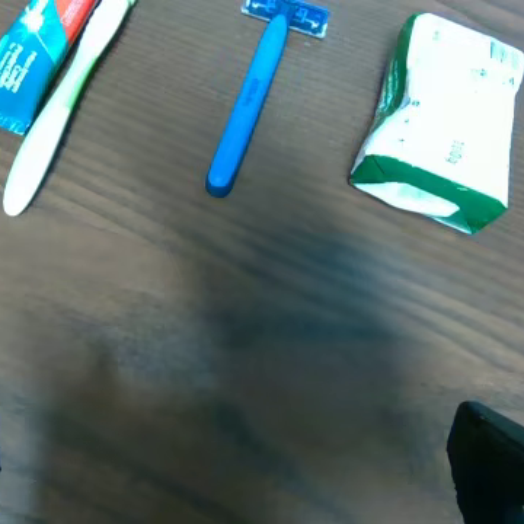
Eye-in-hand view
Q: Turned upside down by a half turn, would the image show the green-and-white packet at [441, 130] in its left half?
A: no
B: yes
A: B
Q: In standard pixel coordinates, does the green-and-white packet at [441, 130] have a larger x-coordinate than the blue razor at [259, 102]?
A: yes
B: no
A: A
